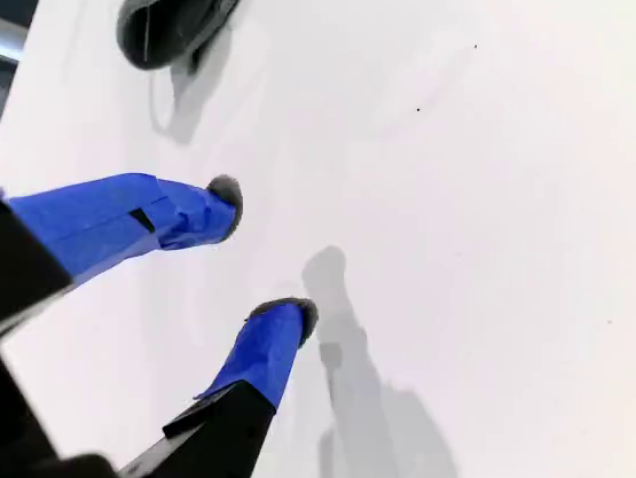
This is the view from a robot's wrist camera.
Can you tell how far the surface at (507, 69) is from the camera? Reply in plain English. The depth at the surface at (507, 69) is 12.8 cm.
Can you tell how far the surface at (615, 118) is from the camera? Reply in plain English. The depth at the surface at (615, 118) is 10.9 cm.
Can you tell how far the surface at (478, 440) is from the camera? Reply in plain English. The depth at the surface at (478, 440) is 12.1 cm.
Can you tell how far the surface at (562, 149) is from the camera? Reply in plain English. The depth at the surface at (562, 149) is 11.6 cm.
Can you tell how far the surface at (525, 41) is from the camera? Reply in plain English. The depth at the surface at (525, 41) is 12.6 cm.
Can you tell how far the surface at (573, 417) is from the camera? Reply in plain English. The depth at the surface at (573, 417) is 10.7 cm.
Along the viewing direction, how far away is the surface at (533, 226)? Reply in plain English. The depth of the surface at (533, 226) is 11.8 cm.
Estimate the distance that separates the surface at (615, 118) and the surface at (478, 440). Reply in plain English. The distance of the surface at (615, 118) from the surface at (478, 440) is about 7.9 cm.
